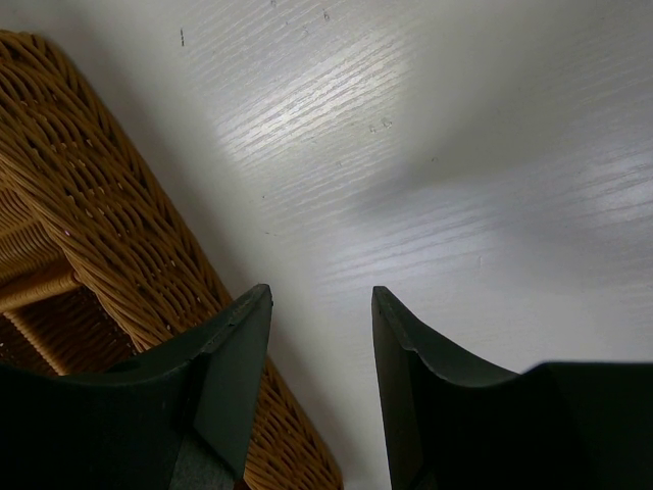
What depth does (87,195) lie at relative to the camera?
0.18 m

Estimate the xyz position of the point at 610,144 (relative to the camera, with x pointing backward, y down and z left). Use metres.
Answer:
(-0.142, -0.035, -0.099)

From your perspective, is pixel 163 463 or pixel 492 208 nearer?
pixel 163 463

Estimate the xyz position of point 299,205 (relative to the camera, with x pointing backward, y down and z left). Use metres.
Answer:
(-0.197, -0.018, 0.018)

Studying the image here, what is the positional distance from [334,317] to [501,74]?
14.6cm

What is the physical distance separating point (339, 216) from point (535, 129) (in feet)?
0.30

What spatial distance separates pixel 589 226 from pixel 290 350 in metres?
0.18

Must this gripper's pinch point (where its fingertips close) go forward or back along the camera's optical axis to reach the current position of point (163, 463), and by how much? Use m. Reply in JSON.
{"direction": "back", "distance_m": 0.085}

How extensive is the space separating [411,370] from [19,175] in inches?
6.63

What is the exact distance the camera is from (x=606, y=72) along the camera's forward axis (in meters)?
0.13

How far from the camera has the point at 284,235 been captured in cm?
20.9

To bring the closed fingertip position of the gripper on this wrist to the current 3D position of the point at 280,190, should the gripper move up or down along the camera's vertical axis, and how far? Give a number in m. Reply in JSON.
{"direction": "up", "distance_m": 0.044}

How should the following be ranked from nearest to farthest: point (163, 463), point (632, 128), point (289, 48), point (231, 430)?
point (163, 463)
point (231, 430)
point (632, 128)
point (289, 48)

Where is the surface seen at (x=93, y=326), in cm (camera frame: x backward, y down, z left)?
(-26.3, 5.6, 16.1)

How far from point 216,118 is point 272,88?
0.111ft

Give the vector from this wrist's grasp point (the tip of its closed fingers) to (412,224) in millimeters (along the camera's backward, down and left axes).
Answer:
(-33, -27, -41)

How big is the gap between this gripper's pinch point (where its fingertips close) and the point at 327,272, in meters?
0.06

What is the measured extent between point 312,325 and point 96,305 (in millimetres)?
150

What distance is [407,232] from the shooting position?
18.5cm

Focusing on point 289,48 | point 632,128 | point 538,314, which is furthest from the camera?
point 538,314

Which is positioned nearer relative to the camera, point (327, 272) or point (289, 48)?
point (289, 48)

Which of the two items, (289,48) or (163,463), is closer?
(163,463)

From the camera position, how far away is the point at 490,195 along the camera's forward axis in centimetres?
16.5

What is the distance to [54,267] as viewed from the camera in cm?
23.4

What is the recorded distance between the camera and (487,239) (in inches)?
6.88

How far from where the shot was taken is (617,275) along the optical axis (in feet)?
0.54

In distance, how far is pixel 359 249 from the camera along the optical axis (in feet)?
0.65
